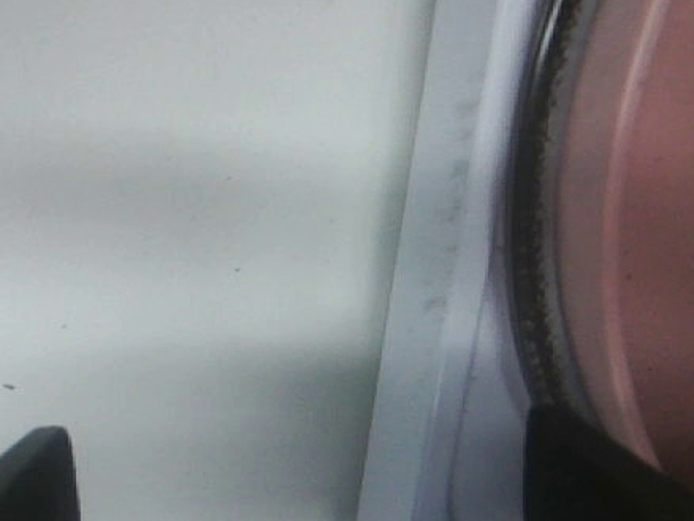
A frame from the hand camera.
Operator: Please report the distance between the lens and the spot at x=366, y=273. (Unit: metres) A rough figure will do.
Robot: 0.22
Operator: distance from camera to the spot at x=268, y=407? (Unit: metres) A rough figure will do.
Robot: 0.22
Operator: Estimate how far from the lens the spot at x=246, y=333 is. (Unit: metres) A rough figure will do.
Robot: 0.21
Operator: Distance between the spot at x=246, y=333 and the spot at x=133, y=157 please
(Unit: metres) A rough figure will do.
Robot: 0.06
